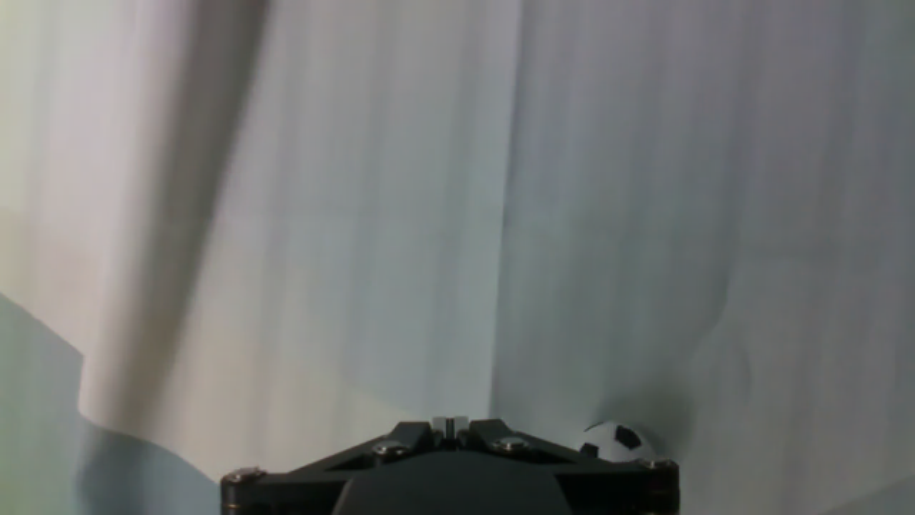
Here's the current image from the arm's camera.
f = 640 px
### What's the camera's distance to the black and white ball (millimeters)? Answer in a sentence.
It's 273 millimeters away.

